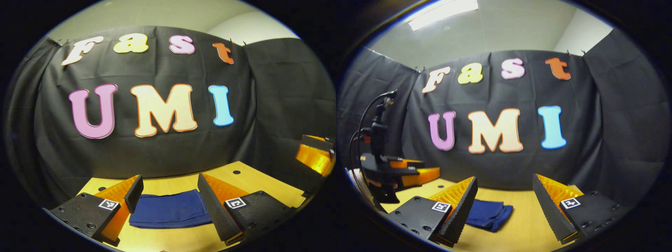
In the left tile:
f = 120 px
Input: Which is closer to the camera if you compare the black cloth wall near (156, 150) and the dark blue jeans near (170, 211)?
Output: The dark blue jeans.
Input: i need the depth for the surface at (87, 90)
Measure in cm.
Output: Approximately 40.1 cm.
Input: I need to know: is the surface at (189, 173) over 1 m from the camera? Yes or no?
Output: No.
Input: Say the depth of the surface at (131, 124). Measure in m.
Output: Approximately 0.491 m.
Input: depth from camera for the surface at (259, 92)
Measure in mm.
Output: Approximately 505 mm.
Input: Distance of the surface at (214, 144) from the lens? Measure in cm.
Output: Approximately 61.7 cm.
